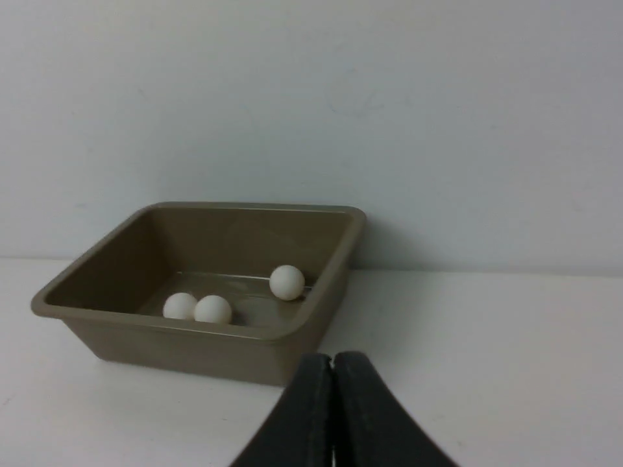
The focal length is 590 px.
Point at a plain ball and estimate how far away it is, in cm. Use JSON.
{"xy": [175, 302], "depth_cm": 64.6}
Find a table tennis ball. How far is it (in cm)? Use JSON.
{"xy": [288, 277], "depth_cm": 65.5}
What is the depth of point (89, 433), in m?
0.55
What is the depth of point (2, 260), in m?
0.90
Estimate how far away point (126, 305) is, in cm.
70.6
